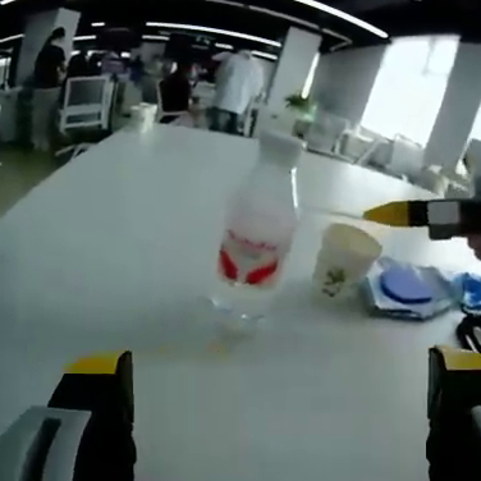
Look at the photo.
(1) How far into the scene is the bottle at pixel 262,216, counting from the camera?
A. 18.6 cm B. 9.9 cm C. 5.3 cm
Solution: A. 18.6 cm
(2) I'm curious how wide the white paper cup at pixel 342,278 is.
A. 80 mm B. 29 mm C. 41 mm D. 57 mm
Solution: D. 57 mm
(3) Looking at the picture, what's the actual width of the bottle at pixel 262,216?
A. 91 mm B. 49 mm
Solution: B. 49 mm
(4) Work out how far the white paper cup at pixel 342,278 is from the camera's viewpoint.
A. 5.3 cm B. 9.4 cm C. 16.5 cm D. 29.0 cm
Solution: D. 29.0 cm
